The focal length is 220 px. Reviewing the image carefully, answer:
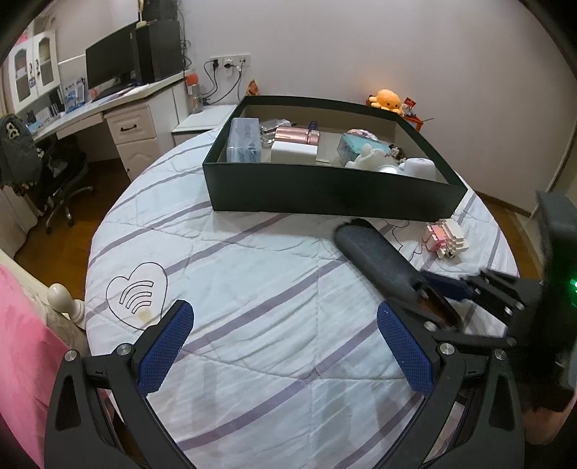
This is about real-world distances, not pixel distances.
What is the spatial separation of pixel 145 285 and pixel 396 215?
251 mm

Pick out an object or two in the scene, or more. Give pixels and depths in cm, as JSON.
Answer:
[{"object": "black box", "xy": [324, 194], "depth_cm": 19.8}, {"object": "quilted striped bedspread", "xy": [252, 274], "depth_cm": 17.2}]

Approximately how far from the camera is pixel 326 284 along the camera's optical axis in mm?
168

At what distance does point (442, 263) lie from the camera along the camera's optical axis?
0.183 metres

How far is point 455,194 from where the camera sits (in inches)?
7.33

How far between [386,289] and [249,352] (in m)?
0.112

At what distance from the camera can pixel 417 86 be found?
98.9 centimetres

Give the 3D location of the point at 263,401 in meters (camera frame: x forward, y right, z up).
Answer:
(0.111, -0.012, -0.102)

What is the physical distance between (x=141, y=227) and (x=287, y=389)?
0.651ft

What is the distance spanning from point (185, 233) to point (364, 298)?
0.167 m

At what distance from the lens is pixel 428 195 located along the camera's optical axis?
0.625 feet

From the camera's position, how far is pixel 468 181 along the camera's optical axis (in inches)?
56.39

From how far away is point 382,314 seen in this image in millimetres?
102

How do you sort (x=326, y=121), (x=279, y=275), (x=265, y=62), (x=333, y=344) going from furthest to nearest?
(x=265, y=62) → (x=326, y=121) → (x=279, y=275) → (x=333, y=344)

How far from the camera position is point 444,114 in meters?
1.081

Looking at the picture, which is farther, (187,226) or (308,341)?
(187,226)

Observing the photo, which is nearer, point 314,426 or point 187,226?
point 314,426

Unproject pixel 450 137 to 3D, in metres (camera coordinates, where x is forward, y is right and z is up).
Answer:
(1.199, 1.263, 0.757)
